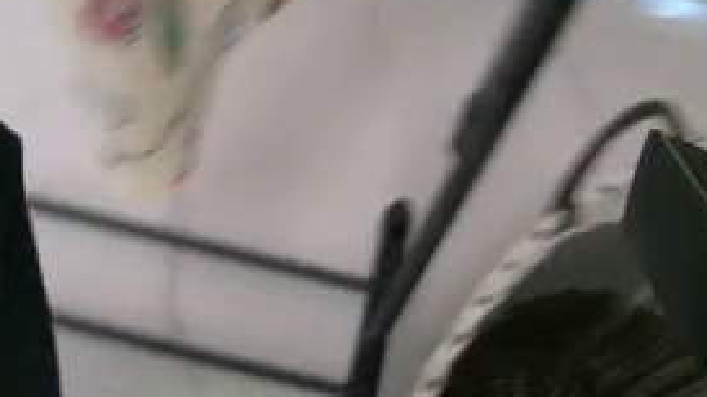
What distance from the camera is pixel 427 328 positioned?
1110 mm

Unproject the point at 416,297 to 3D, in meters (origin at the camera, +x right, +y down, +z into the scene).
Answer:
(0.080, 0.132, 1.131)

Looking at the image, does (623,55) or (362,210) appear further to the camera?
(623,55)

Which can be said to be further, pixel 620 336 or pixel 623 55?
pixel 623 55

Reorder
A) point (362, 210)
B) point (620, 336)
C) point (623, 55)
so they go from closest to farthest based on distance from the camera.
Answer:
1. point (620, 336)
2. point (362, 210)
3. point (623, 55)

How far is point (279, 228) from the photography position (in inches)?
44.78

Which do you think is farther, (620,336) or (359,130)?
(359,130)

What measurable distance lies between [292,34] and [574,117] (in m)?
0.446

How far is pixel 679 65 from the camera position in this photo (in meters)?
1.384

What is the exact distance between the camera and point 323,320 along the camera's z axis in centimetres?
108.3

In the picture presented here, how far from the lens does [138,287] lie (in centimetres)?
106.1

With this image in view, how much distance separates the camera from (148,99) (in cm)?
40.6

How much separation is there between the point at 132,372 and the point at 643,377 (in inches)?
23.75

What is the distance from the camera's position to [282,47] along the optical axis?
127.9 cm

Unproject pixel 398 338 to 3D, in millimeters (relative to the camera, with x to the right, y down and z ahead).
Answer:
(54, 181, 1094)

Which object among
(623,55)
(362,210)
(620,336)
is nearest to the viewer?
(620,336)

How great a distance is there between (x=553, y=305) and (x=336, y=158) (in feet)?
1.236

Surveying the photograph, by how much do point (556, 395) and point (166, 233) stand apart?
52.6cm

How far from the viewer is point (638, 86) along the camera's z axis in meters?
1.355

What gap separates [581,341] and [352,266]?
0.982 ft

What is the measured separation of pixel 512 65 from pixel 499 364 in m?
0.542

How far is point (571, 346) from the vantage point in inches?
40.47

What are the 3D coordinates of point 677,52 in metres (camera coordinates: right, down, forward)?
(0.512, -0.234, 1.395)
